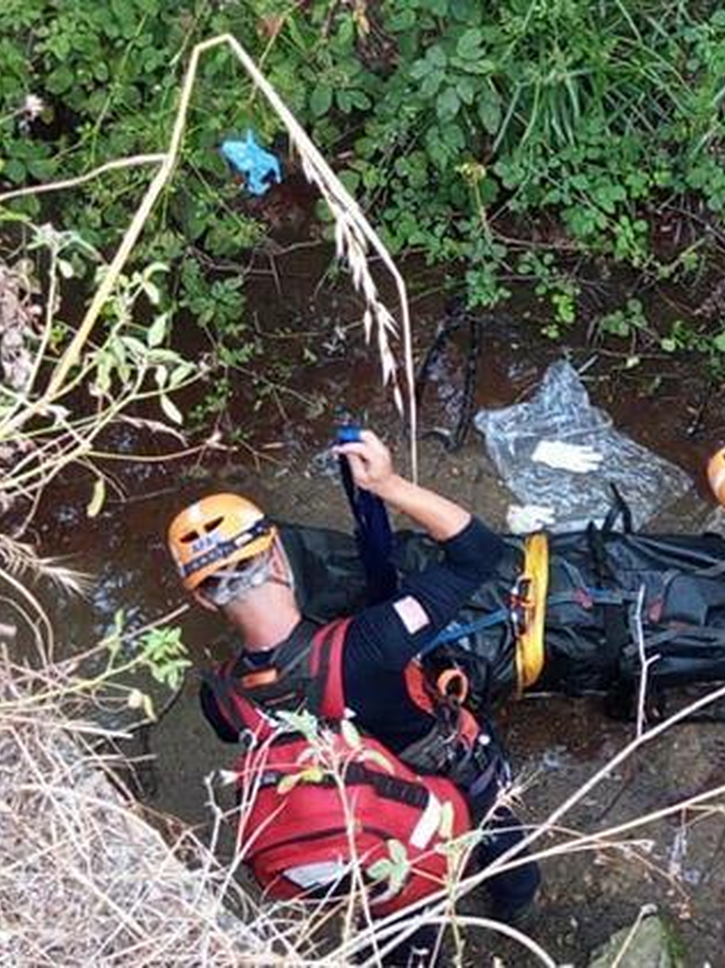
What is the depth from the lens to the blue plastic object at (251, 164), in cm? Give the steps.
Edges: (225, 139), (264, 194)
Actual size across the view ≈ 21.3 cm
Size in pixels = √((264 − 225)² + (194 − 139)²) = 67 px
Focal length ≈ 1420 px
Depth = focal length × actual size / size in pixels = 1420 × 21.3 / 67 = 451.4 cm
